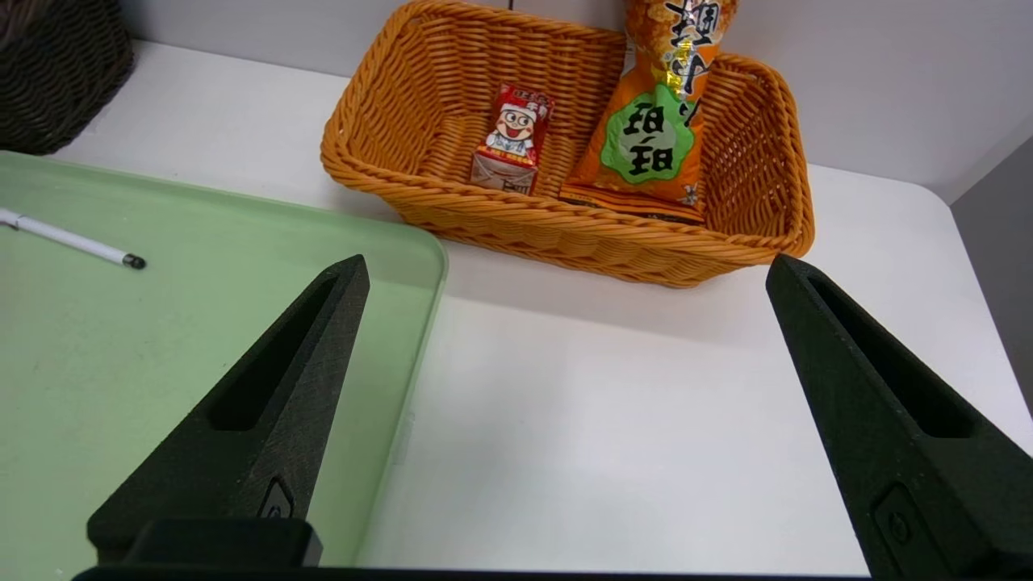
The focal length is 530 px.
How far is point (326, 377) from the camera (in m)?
0.094
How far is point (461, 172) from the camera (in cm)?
40.5
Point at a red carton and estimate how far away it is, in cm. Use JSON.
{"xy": [512, 137], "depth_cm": 36.6}
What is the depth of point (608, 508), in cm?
29.3
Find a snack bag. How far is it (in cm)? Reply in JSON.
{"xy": [654, 137], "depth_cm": 34.8}
